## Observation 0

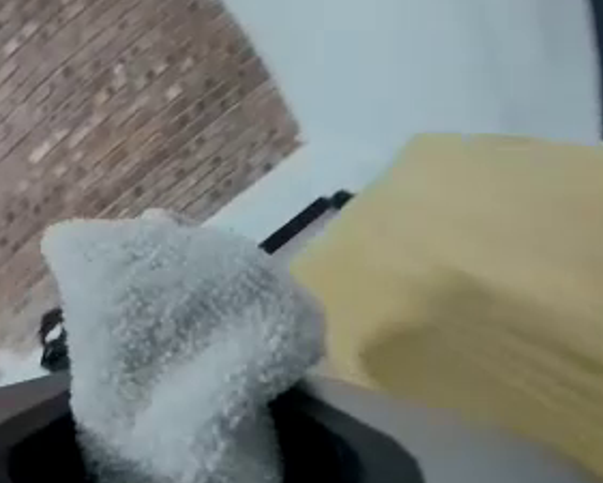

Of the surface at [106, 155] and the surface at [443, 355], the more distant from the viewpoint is the surface at [106, 155].
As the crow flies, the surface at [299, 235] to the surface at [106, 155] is 973 mm.
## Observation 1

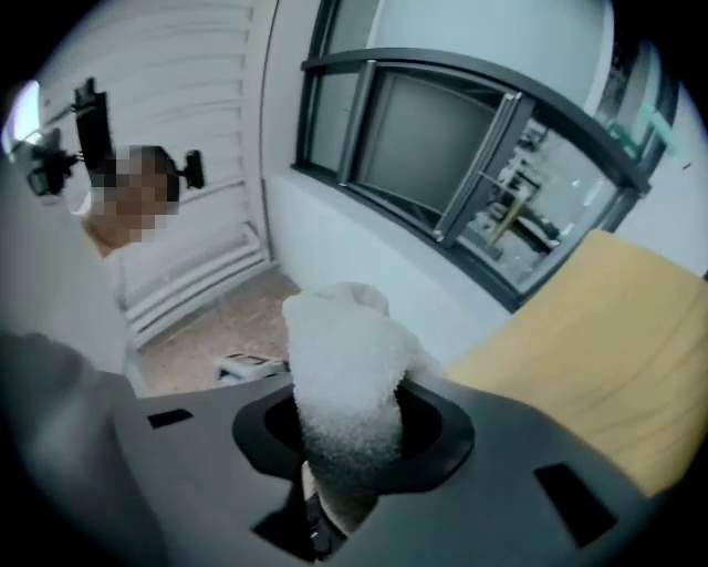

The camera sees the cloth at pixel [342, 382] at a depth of 72 mm.
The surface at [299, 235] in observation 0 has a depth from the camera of 1631 mm.
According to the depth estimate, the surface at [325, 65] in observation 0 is 950 mm from the camera.
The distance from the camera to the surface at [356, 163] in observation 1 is 1062 mm.
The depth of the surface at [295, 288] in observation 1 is 1727 mm.
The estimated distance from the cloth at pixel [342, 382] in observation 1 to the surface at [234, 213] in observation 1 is 1981 mm.
